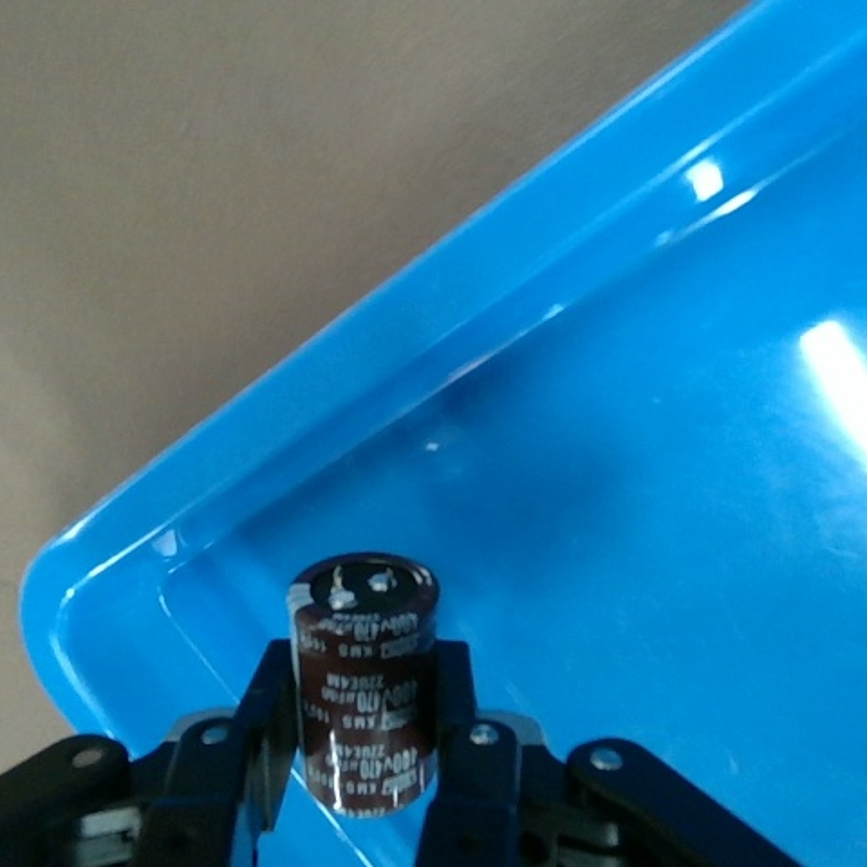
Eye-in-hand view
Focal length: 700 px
I need the width of the capacitor at pixel 362,681. -> 2.7cm
If you measured the capacitor at pixel 362,681 with a tape, what would you get along its longest side? -> 5.2cm
Depth of the capacitor at pixel 362,681 from the viewer? -> 13.0cm
